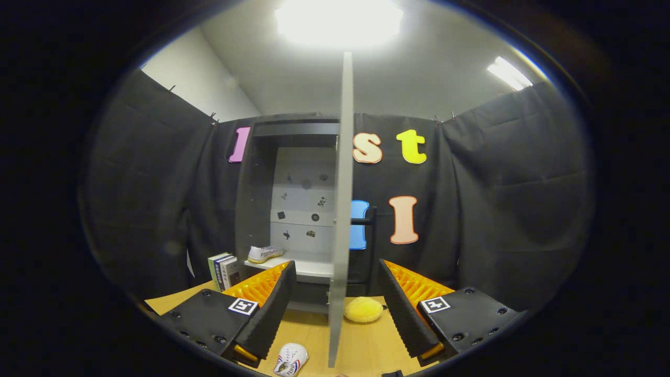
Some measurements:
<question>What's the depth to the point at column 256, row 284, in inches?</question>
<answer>3.7</answer>
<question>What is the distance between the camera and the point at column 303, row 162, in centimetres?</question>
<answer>78.8</answer>
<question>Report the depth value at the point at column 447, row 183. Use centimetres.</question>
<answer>75.6</answer>
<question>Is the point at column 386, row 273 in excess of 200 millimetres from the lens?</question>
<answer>Nope</answer>
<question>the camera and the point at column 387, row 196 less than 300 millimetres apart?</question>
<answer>Nope</answer>
